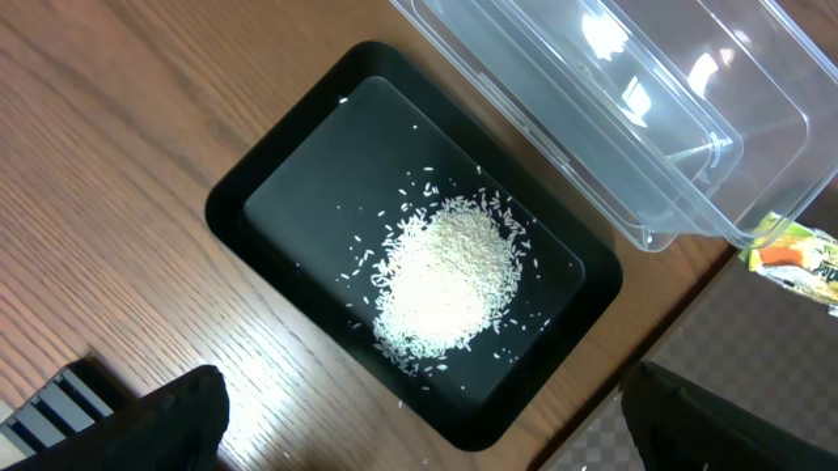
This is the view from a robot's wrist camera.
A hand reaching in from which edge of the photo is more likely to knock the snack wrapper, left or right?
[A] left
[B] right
B
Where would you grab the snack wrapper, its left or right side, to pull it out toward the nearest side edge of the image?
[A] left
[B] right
B
